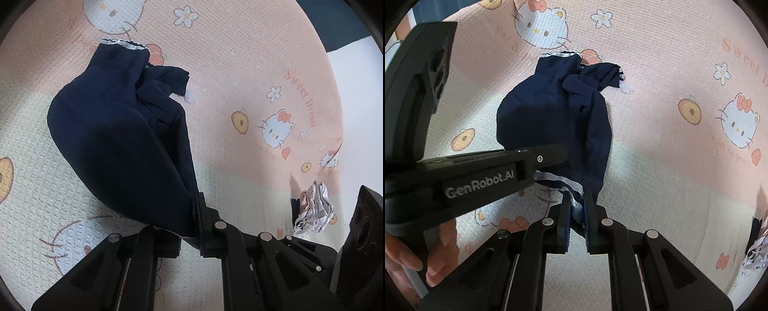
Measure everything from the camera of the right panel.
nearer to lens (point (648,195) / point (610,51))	point (648,195)
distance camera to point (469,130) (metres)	0.23
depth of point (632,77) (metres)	0.27
